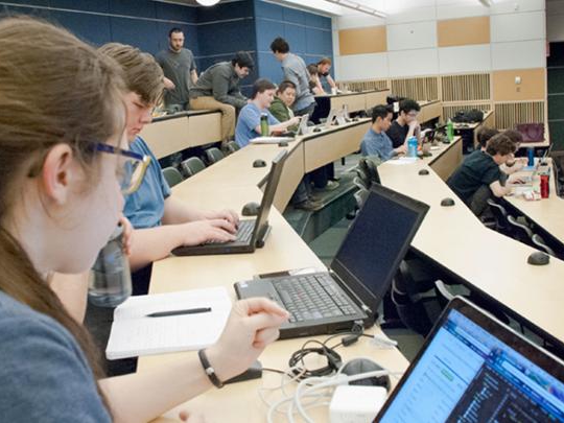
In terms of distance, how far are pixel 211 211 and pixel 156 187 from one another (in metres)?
0.22

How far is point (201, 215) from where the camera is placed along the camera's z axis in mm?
2360

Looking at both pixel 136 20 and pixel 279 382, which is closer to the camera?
pixel 279 382

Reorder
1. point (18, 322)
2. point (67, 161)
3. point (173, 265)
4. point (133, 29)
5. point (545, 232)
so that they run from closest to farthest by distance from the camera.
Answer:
point (18, 322) → point (67, 161) → point (173, 265) → point (545, 232) → point (133, 29)

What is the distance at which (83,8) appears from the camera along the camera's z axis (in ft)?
25.5

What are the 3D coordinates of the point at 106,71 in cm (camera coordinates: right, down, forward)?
(-21, -16, 77)

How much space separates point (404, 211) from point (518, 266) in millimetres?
1447

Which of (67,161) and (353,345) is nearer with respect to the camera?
(67,161)

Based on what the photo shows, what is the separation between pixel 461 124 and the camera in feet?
35.6

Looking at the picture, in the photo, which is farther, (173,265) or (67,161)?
(173,265)

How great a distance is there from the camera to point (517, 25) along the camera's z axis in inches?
493

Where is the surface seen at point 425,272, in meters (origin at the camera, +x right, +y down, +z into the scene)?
(0.71, 0.30, 3.35)

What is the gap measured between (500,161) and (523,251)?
3100mm

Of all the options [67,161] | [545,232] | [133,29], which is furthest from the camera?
[133,29]

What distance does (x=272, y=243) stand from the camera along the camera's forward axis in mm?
2120

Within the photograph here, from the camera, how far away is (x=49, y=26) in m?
0.74

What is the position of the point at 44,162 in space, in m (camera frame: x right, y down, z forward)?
(-0.24, -0.05, 0.68)

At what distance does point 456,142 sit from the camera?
8.16 metres

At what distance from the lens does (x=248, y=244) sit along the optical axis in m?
2.02

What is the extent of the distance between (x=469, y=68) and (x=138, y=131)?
1198cm

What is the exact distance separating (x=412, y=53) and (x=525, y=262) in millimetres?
11046

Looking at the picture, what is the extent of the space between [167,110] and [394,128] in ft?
8.15

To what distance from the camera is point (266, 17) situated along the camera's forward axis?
10.9 metres
